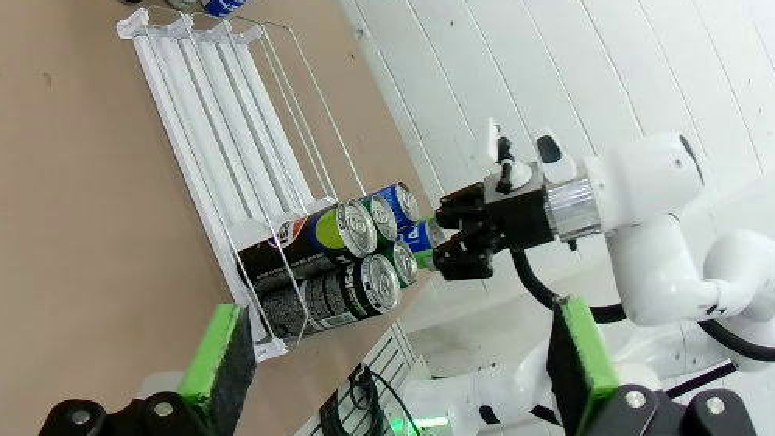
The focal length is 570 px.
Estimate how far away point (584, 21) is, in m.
1.741
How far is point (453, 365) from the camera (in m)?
2.059
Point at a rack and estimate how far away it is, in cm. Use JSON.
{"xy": [254, 172], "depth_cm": 65.9}
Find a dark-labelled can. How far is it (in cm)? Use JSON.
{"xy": [335, 237], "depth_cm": 49.2}
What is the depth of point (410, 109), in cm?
205.2
